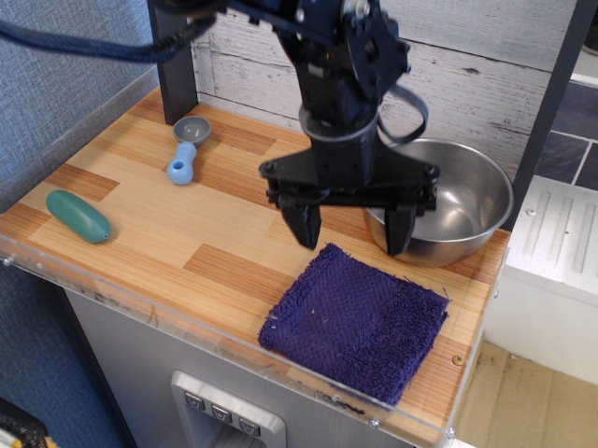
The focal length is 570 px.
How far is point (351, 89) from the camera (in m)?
0.262
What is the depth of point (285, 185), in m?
0.336
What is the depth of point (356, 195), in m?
0.332
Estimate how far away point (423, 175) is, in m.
0.309
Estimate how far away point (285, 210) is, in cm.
33.9
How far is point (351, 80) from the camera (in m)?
0.258
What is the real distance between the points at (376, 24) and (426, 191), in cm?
11.0
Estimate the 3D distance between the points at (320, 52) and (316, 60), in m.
0.006
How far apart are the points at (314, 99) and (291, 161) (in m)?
0.064
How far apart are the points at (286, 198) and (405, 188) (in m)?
0.070
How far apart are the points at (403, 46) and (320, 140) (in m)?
0.059
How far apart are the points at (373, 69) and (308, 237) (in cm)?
13.3
